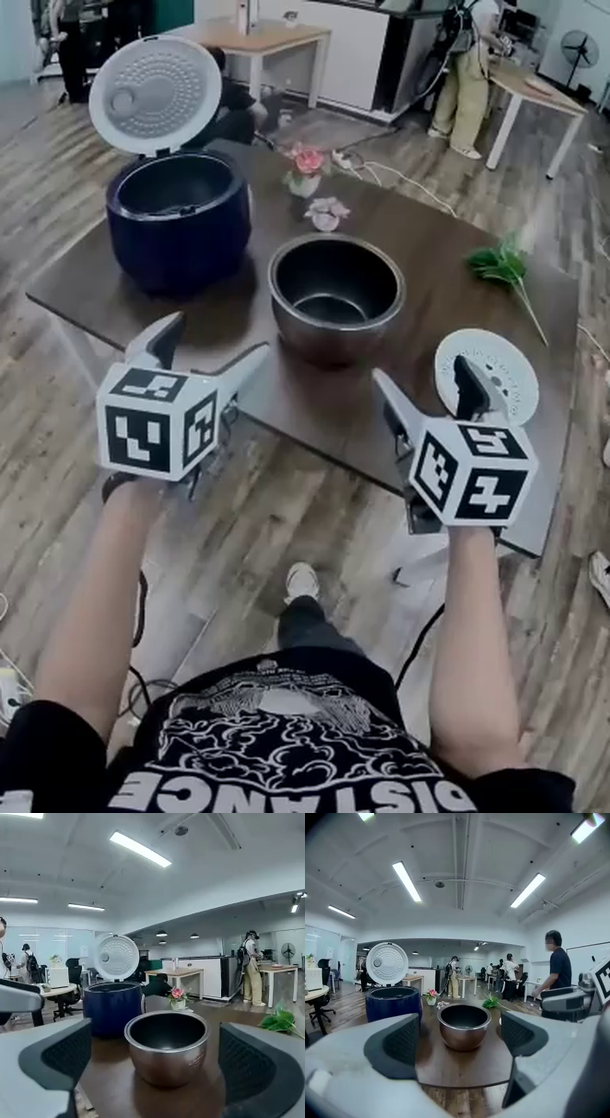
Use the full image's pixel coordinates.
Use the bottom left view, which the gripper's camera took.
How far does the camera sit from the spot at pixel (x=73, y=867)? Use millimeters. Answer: roughly 3021mm
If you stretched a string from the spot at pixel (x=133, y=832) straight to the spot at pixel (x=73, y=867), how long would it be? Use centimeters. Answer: roughly 204.6cm
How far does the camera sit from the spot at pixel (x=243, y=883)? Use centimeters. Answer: roughly 226.2cm
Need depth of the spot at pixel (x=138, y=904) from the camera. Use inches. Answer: roughly 185.1in
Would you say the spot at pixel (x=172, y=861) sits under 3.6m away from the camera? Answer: yes
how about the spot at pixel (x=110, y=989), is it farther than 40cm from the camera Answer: yes
